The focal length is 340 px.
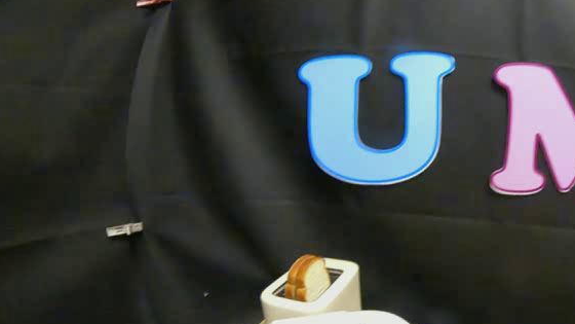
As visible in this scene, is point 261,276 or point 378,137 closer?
point 378,137

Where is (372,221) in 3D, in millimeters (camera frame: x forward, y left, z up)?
(654, -174, -140)

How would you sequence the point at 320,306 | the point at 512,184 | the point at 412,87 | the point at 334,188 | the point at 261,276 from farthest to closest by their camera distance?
the point at 261,276 > the point at 334,188 > the point at 412,87 > the point at 512,184 > the point at 320,306

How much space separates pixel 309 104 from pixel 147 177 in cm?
51.2

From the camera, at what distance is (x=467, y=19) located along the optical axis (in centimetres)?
56.2

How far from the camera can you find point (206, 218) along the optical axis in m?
0.85

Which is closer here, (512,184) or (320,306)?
(320,306)

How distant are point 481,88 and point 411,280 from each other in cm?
47.8

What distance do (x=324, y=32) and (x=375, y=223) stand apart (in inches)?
19.83

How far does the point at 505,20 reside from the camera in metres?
0.52

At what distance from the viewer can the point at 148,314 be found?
2.710ft

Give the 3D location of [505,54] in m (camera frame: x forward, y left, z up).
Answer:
(0.524, -0.408, 0.269)

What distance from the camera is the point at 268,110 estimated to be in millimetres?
776

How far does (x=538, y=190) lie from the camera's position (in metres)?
0.49

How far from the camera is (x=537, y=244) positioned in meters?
0.49

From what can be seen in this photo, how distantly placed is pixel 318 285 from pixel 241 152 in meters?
0.41

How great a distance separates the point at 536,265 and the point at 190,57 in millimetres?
1036

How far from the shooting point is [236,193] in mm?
812

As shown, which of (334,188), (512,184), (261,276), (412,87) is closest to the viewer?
(512,184)

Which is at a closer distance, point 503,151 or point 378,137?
point 503,151

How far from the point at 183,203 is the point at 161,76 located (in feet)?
1.36

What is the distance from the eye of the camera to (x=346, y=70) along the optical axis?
0.69 meters

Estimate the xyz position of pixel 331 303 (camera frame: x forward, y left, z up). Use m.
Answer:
(0.471, -0.057, -0.250)
